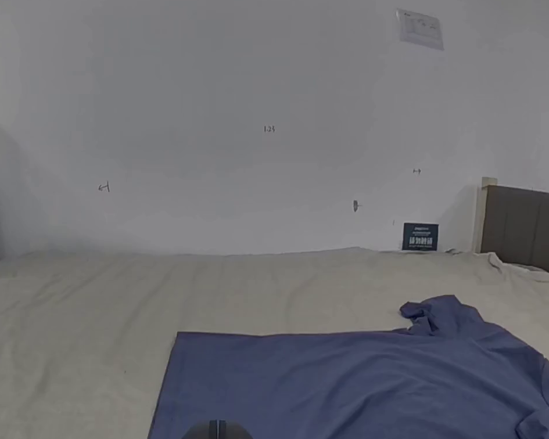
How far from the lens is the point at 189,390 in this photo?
0.373m

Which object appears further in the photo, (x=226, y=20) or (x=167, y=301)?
(x=226, y=20)

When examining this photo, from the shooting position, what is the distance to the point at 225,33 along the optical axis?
115.6 cm

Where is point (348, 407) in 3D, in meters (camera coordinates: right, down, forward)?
(0.099, 0.223, 0.354)

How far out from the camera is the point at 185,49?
114.7 cm

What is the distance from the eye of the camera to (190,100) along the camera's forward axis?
117.6 cm

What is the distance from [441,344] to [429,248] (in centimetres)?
92.8

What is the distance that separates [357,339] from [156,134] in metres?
1.018

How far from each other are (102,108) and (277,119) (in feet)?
2.215

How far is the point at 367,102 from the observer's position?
4.098 feet

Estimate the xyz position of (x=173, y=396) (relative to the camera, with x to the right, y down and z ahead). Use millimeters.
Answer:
(-123, 222, 357)

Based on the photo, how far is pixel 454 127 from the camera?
51.13 inches

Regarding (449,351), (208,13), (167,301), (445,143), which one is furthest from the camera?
(445,143)

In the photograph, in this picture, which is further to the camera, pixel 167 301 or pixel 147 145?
pixel 147 145

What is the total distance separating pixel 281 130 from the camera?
4.023 feet

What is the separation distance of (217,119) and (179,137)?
15.7cm

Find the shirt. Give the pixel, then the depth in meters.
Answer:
(382,409), 0.356 meters

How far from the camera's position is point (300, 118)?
1.229 meters
